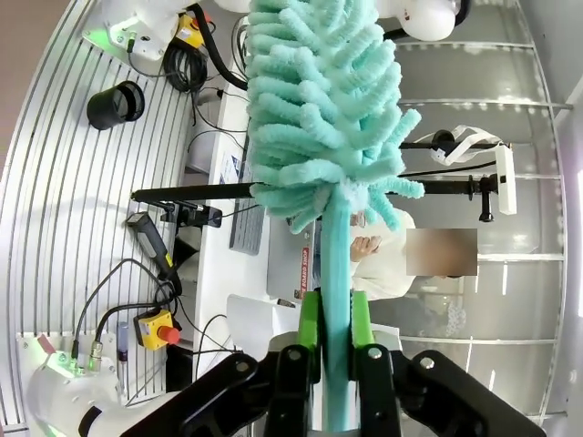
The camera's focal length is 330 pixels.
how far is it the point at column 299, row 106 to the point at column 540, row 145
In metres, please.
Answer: Estimated: 2.703 metres.
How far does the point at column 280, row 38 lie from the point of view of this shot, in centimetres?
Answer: Its depth is about 12.2 centimetres.
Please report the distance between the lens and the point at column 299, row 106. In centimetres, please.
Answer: Around 11.8 centimetres.
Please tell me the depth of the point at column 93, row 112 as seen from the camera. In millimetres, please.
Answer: It's about 551 millimetres away.
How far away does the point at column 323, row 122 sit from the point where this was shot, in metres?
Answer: Roughly 0.113 metres from the viewpoint.
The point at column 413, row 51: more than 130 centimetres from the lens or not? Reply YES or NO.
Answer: YES.
